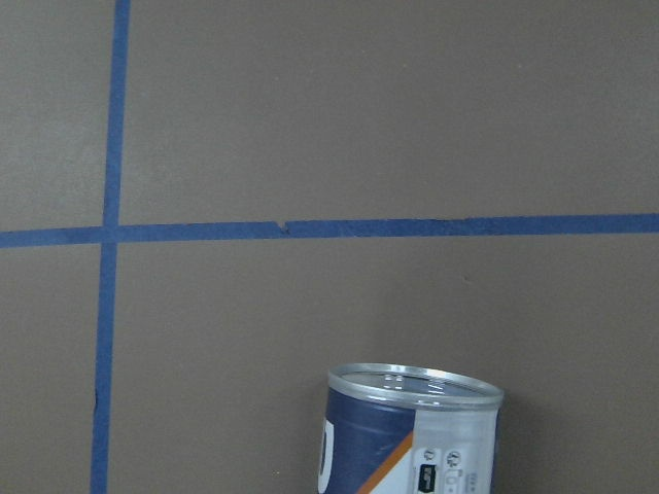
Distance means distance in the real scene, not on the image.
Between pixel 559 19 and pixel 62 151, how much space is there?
30.4cm

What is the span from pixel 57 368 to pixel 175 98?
0.176 m

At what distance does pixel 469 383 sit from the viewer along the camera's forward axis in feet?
0.809

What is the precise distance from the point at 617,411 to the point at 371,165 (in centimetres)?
18.1

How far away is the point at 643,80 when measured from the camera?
257 mm

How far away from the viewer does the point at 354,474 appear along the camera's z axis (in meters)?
0.190

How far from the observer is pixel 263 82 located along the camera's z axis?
0.285 meters

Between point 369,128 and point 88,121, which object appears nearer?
point 369,128

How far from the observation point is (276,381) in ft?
0.869

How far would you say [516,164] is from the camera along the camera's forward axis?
261 millimetres

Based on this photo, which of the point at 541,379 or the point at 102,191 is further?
the point at 102,191

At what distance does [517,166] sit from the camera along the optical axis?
0.261 metres

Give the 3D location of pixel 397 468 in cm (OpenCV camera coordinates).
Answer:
(2.6, 8.5, 18.4)

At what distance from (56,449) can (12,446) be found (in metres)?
0.028

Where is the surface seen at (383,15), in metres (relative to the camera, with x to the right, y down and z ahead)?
(0.032, -0.137, 0.280)

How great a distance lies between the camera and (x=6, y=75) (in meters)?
0.306

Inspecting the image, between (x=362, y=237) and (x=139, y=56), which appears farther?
(x=139, y=56)

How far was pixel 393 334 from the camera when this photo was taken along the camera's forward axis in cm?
26.0

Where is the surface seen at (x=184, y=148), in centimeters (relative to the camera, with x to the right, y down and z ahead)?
(-8.7, -6.0, 28.6)

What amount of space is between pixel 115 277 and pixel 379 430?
183mm

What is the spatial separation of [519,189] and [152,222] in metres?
0.210
